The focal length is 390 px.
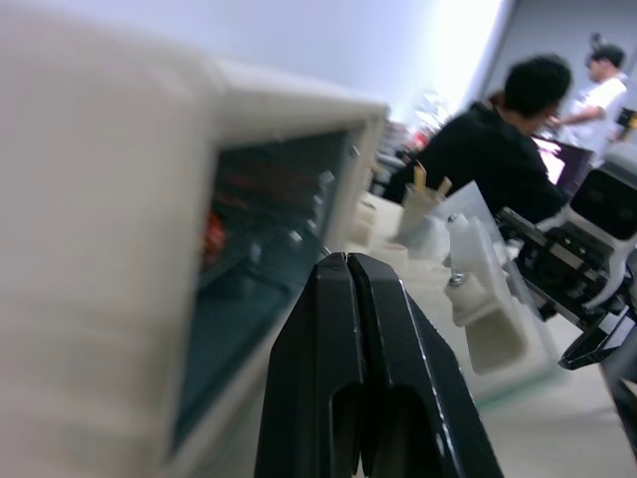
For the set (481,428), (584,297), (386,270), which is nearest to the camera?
(481,428)

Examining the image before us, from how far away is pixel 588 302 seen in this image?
23.7cm

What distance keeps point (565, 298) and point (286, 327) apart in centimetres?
24.1

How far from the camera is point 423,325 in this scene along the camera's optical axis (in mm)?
66

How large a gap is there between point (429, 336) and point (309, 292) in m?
0.025

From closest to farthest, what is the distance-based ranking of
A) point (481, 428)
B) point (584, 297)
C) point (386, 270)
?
point (481, 428), point (386, 270), point (584, 297)

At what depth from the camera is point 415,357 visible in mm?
60

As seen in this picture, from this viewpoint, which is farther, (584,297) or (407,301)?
(584,297)

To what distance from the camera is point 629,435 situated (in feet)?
1.028

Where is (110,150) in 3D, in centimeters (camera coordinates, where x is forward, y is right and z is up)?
(6.6, -3.5, 1.5)

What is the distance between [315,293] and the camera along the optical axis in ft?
0.254

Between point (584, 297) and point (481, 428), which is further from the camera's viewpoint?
point (584, 297)

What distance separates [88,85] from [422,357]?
6.8 centimetres

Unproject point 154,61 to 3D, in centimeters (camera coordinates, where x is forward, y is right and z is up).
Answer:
(6.2, -2.6, 2.9)

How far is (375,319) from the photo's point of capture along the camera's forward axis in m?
0.065

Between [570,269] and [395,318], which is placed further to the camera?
[570,269]

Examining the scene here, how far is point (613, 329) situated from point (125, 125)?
10.75 inches

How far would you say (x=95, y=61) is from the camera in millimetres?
61

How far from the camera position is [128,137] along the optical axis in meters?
0.065

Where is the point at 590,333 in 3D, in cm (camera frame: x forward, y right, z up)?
(23.3, 16.4, -5.6)

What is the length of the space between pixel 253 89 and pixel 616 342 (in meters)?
0.253

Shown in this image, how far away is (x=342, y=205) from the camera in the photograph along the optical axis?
338mm

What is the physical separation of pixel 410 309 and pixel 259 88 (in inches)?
2.24
